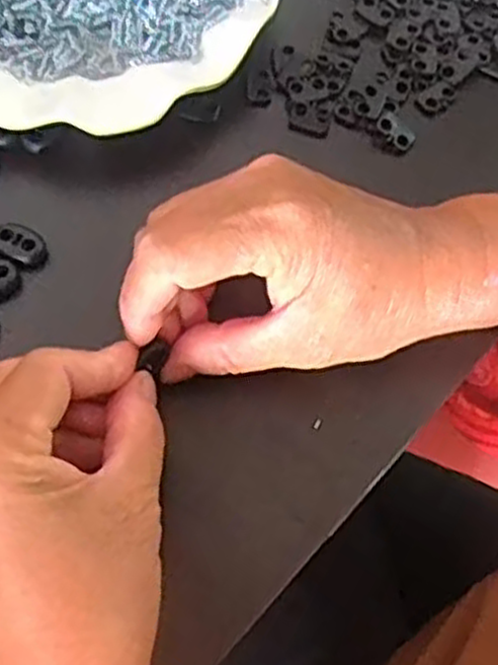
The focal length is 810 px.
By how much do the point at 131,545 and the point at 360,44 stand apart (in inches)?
10.14

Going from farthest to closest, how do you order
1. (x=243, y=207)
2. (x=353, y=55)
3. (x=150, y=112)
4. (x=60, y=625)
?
(x=353, y=55)
(x=150, y=112)
(x=243, y=207)
(x=60, y=625)

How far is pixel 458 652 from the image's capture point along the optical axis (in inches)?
13.64

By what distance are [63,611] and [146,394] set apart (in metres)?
0.081

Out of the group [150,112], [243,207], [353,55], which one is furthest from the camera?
[353,55]

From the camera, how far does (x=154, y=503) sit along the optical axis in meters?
0.254

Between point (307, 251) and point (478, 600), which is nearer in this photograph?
point (307, 251)

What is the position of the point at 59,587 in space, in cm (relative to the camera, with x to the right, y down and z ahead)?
(-5.2, 7.0, 22.0)

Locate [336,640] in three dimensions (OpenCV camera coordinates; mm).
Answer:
(47, 164, 431)

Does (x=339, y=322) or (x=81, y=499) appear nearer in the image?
(x=81, y=499)

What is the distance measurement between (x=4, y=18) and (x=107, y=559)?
9.81 inches

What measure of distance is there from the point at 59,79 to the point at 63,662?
0.245 m

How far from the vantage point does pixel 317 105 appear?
363 millimetres

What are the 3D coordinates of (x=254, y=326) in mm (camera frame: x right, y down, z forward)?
(2, -2, 287)

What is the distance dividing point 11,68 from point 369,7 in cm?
17.0

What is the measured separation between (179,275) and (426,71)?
0.621 feet

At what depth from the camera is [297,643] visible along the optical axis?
426mm

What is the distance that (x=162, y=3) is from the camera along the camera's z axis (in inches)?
14.12

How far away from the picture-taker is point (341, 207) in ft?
0.890

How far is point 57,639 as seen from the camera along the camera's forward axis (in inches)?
8.52

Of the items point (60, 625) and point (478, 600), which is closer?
point (60, 625)

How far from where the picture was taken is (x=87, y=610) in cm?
22.1

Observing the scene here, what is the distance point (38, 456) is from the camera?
0.755ft
